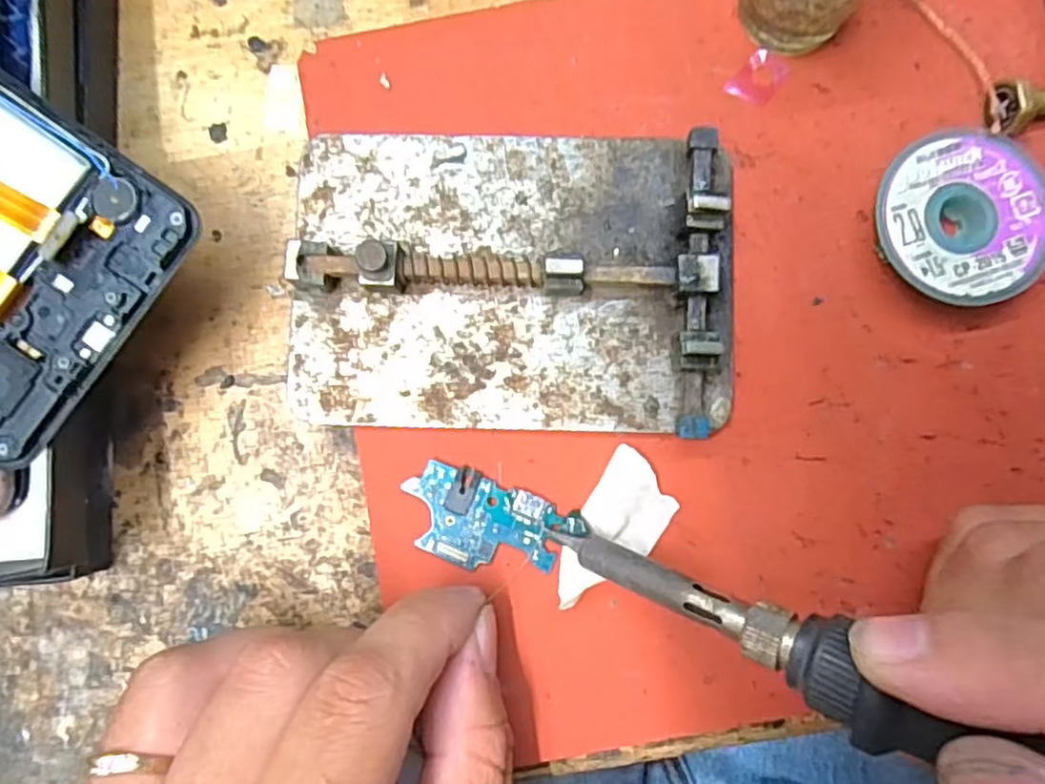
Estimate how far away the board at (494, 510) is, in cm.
18.3
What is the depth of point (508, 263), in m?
0.172
